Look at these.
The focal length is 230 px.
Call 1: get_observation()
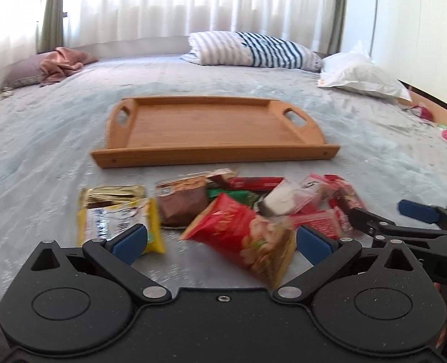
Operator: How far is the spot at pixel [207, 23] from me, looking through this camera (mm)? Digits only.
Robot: 1430
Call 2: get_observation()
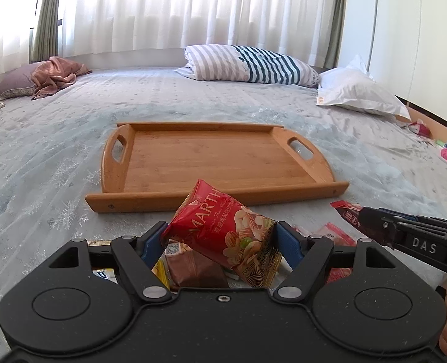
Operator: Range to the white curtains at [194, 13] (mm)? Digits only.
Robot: 1336
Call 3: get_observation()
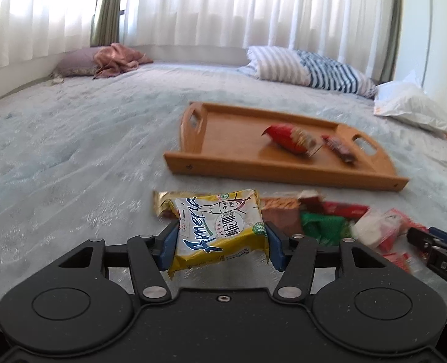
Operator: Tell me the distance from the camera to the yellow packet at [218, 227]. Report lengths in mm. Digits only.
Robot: 144
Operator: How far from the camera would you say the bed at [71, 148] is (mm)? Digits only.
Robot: 292
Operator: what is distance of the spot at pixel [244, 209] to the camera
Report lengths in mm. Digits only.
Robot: 156
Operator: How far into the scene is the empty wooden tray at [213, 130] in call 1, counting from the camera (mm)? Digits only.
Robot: 395
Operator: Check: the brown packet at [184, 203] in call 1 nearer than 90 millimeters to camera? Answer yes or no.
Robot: no
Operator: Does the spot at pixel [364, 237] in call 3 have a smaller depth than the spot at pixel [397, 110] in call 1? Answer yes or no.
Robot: yes
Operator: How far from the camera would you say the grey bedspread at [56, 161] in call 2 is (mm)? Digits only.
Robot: 321
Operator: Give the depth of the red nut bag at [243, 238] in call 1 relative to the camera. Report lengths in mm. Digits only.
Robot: 170
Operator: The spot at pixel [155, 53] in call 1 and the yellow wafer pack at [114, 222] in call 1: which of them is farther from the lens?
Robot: spot at pixel [155, 53] in call 1
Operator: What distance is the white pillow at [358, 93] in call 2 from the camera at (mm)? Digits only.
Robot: 919
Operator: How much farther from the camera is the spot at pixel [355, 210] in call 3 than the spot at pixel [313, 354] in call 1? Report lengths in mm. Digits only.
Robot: 179
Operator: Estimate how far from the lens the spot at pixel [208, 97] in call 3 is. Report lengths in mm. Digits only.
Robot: 579
